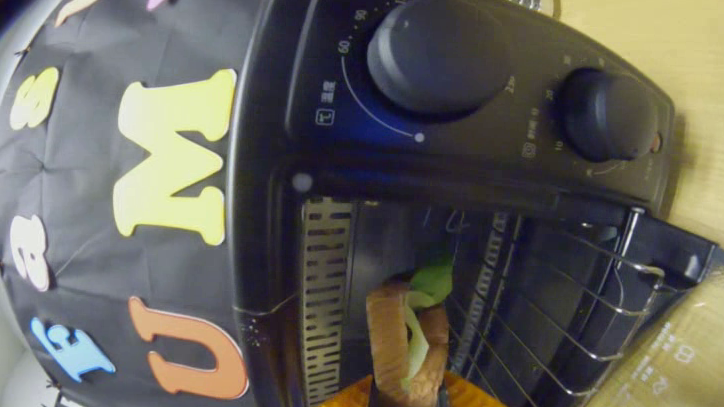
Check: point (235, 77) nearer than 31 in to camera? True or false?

true

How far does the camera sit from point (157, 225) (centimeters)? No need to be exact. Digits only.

58

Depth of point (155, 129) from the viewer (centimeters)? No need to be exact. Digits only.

56

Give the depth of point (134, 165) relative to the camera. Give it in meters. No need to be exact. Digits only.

0.57

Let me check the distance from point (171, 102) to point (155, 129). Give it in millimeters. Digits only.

69

